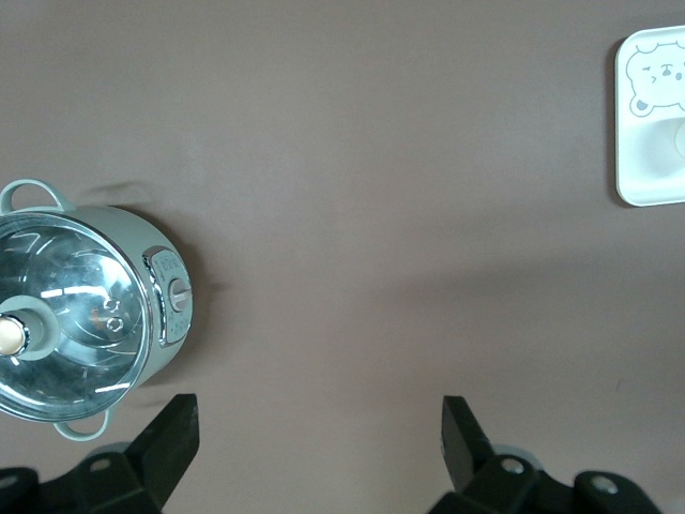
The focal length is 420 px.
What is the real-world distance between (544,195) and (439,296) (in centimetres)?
19.7

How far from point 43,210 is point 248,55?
310 mm

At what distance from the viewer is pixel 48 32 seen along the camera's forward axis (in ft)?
1.78

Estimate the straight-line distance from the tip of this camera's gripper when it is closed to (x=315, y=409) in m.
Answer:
0.47

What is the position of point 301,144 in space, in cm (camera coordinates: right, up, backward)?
(-6.0, 15.8, -55.7)

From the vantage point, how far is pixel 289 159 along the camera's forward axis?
1.838 feet

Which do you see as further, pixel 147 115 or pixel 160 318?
pixel 147 115

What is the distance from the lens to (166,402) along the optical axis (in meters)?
0.61

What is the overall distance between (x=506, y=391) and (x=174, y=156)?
0.57 meters

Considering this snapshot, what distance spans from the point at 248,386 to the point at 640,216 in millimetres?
599

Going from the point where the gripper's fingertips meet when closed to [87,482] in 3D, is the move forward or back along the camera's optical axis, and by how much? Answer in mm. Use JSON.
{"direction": "back", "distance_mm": 66}

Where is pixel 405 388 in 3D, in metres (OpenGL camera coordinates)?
(0.086, -0.184, -0.603)

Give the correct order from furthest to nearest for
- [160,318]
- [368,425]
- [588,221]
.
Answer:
[368,425] → [588,221] → [160,318]

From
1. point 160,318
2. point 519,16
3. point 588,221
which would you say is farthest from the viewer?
point 588,221

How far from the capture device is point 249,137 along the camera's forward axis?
557 millimetres

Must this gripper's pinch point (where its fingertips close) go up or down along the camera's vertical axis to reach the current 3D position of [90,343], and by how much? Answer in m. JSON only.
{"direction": "down", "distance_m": 0.039}

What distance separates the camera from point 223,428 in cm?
61.8

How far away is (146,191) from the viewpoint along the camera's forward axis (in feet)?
1.87

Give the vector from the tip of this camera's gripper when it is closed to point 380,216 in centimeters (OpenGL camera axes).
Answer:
(5.8, 12.4, -40.5)

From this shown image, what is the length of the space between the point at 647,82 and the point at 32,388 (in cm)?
85.3

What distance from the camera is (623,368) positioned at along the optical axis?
1.945ft

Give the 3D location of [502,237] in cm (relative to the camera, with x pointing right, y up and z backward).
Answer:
(21.6, 3.4, -57.0)

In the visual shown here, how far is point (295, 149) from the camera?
558 millimetres

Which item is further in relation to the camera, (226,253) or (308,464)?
(308,464)

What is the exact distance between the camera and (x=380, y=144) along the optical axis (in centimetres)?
55.6

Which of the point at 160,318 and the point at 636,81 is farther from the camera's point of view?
the point at 636,81

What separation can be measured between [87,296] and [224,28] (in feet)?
1.25
